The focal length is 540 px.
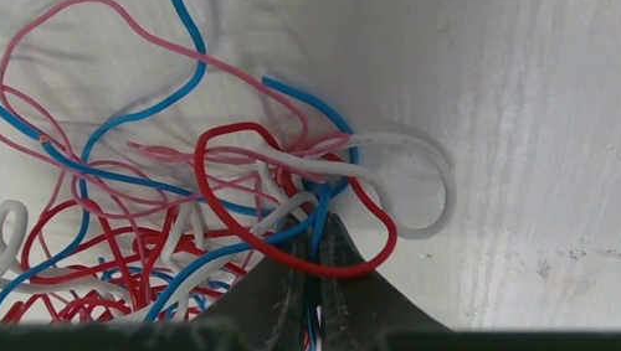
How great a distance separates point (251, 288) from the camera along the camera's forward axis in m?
0.091

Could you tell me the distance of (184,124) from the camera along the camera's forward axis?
0.135m

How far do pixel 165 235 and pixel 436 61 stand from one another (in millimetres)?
100

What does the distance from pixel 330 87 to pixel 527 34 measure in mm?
41

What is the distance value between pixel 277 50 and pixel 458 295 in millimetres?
104

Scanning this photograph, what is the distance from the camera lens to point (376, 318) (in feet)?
0.253

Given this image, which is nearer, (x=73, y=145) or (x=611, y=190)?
(x=611, y=190)

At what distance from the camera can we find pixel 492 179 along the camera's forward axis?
0.129 m

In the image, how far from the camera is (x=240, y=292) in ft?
0.294

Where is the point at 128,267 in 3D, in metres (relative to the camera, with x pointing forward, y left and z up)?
(0.182, 0.062, -0.031)

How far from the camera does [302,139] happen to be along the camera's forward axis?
0.425 ft

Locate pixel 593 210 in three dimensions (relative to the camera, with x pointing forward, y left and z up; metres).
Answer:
(0.130, -0.069, -0.008)

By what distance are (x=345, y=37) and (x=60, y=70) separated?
0.072 meters

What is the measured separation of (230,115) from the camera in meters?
0.130

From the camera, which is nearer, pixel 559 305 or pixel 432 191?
pixel 432 191

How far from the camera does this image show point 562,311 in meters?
0.168

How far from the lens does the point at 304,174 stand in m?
0.130

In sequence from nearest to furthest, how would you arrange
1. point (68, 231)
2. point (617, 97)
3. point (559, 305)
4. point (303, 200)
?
point (617, 97) < point (303, 200) < point (559, 305) < point (68, 231)

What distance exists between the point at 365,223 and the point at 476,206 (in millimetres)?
31

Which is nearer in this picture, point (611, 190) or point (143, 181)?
point (611, 190)

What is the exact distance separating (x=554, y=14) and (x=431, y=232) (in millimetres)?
72

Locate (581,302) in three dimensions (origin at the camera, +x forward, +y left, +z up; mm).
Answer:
(161, -82, -38)

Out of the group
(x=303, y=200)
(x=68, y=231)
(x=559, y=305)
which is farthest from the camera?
(x=68, y=231)
